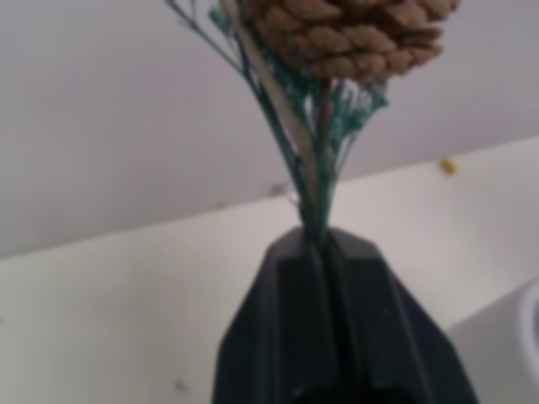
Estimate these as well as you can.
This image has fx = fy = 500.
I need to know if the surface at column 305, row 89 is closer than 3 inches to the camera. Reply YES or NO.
NO
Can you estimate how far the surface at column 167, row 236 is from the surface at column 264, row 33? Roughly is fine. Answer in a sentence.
They're about 8 inches apart.
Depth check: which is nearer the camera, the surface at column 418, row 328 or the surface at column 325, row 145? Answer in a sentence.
The surface at column 418, row 328 is the nearer one.
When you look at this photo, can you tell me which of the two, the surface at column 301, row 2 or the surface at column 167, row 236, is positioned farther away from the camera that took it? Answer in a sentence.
The surface at column 167, row 236 lies farther out.
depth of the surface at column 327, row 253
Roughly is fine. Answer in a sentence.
I'd estimate 4 inches.
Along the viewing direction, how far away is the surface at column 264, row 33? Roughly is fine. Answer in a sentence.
It's 4 inches away.
